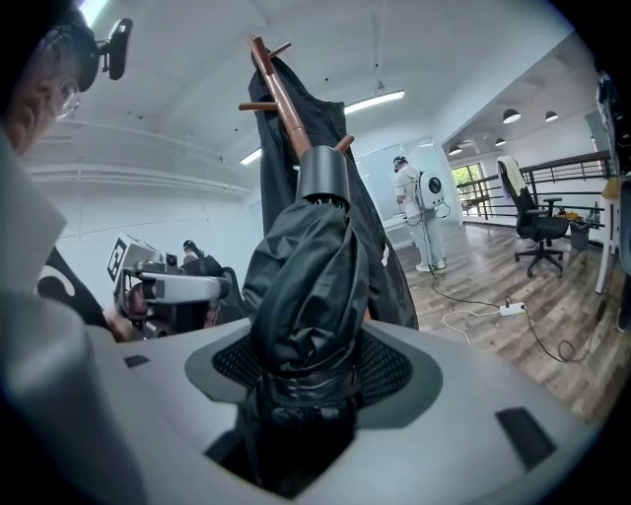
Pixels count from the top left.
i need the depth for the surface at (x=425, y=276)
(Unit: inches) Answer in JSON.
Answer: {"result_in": 70.7}
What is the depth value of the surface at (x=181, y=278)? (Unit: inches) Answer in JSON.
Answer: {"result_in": 4.9}
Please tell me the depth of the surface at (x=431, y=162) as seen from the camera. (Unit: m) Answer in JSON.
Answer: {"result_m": 2.885}
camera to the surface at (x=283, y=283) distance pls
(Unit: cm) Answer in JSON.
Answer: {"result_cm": 7.8}
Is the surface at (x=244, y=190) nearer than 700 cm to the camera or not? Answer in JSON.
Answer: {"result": true}
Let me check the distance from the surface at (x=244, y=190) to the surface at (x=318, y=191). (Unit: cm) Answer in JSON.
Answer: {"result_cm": 433.4}
